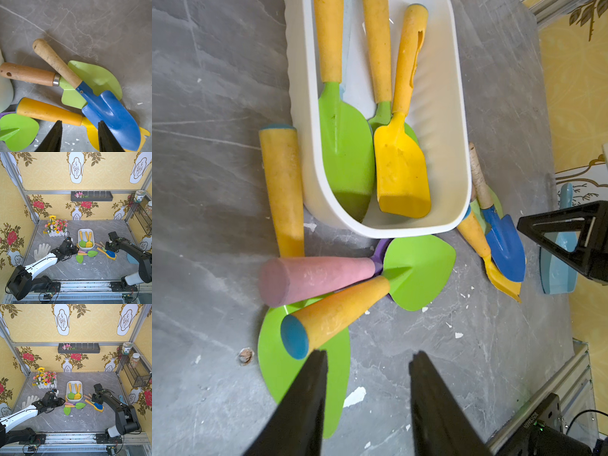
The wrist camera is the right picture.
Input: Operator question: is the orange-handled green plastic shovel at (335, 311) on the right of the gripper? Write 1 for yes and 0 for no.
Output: 0
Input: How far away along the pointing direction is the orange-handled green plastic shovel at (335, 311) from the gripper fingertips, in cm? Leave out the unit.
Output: 6.2
